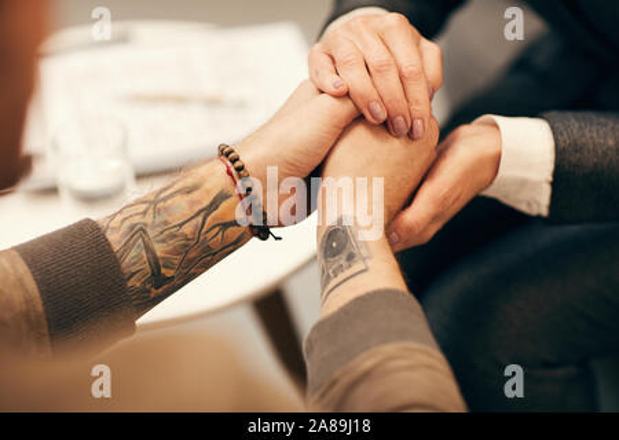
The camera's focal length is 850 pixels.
The camera sees the beaded bracelet at a depth of 670 millimeters.
The image puts the surface at (73,179) at a depth of 703 millimeters.
The camera sees the glass of water at a depth of 715 millimeters.
From the camera's viewpoint, the closer of the surface at (446,318) and the white shirt cuff near (523,164) is the white shirt cuff near (523,164).
